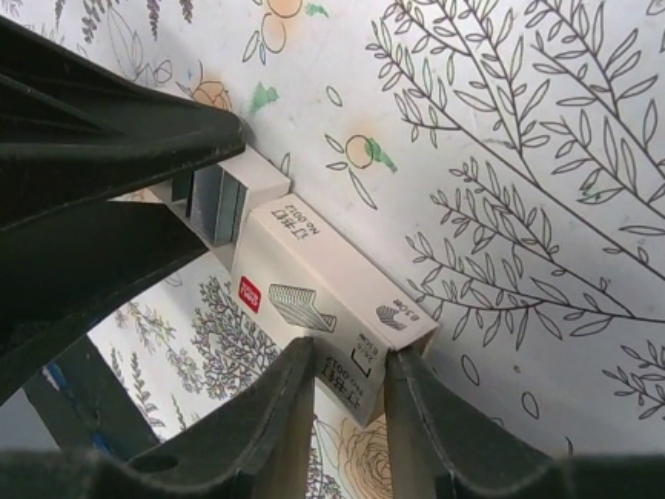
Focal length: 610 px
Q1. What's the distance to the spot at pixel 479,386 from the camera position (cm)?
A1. The z-distance from the camera to the spot at pixel 479,386 is 13.6 centimetres.

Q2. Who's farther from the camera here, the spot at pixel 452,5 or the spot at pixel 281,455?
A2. Of the spot at pixel 452,5 and the spot at pixel 281,455, the one farther from the camera is the spot at pixel 452,5.

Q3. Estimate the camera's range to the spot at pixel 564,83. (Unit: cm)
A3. The range from the camera to the spot at pixel 564,83 is 10.7 centimetres.

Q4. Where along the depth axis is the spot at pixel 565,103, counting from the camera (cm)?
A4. The distance between the camera and the spot at pixel 565,103 comes out to 10.7 centimetres.

